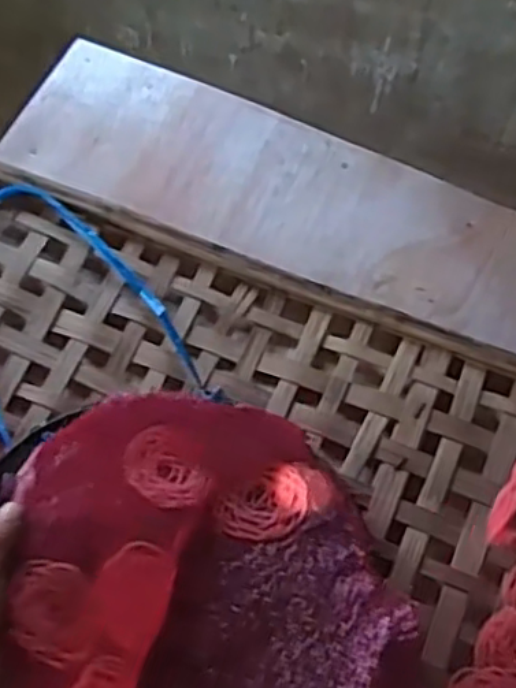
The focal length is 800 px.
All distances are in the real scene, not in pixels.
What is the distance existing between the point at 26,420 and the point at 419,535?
37.6 centimetres

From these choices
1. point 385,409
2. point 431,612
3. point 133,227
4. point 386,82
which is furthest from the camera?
point 386,82

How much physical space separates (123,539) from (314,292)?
0.314m

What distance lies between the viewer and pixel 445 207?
840mm

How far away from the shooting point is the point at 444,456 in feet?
2.356

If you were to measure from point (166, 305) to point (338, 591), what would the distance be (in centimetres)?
31.9

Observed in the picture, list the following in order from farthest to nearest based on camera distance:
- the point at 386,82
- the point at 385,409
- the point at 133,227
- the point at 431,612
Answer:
the point at 386,82 > the point at 133,227 > the point at 385,409 > the point at 431,612

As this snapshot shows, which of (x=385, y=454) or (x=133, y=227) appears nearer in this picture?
(x=385, y=454)

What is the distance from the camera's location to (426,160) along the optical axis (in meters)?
1.426

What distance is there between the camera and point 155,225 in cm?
81.7

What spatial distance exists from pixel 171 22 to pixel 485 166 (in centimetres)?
57.9

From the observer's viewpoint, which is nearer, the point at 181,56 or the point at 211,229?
the point at 211,229

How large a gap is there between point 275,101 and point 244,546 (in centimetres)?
90.5

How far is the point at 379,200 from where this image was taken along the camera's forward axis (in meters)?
0.848

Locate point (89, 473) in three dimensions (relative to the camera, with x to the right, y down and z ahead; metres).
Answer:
(-0.131, 0.102, 0.621)

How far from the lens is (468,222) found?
0.832m

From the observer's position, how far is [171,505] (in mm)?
640

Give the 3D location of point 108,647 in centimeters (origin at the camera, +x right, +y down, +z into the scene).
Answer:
(-10.8, 21.9, 56.6)

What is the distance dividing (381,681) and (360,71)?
0.985 metres

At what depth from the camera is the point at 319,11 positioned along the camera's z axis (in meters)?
1.216

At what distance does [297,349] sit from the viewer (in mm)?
770

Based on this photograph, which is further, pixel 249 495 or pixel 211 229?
pixel 211 229

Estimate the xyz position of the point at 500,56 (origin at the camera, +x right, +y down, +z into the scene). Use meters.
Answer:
(0.363, -0.429, 1.212)
